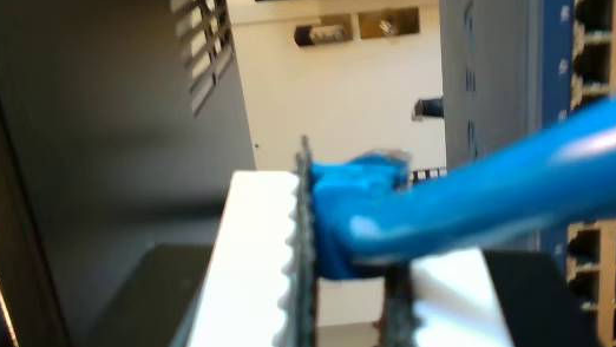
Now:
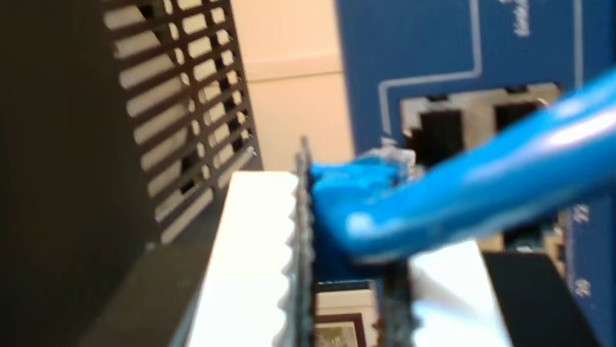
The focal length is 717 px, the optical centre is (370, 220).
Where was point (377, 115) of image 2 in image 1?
out of view
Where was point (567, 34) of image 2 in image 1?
out of view
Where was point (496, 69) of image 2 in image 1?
out of view
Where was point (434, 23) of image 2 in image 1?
out of view
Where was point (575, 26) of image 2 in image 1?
out of view
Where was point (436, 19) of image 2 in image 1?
out of view
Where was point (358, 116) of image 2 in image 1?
out of view
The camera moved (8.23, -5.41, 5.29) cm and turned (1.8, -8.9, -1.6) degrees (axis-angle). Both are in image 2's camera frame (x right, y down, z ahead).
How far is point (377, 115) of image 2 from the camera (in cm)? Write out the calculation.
Same point in image 1: out of view, so can't triangulate
Depth ≈ 12.7 cm
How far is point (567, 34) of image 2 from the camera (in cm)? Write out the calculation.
Same point in image 1: out of view, so can't triangulate
Depth ≈ 11.9 cm
